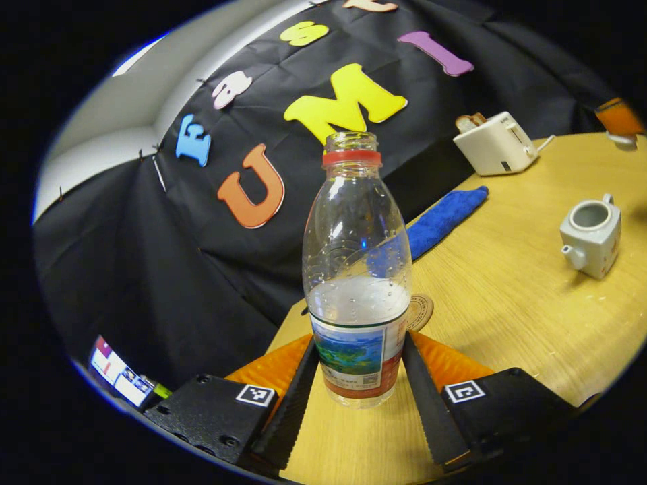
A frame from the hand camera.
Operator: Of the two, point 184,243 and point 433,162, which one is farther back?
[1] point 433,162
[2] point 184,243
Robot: [2]
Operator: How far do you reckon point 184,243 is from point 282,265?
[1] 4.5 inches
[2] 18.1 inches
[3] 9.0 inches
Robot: [2]
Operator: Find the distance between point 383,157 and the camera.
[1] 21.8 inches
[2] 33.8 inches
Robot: [1]
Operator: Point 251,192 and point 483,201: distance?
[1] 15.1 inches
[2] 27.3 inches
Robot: [2]
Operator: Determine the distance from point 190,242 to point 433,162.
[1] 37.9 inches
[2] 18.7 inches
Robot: [1]
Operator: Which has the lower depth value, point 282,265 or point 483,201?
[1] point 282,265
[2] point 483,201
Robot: [2]
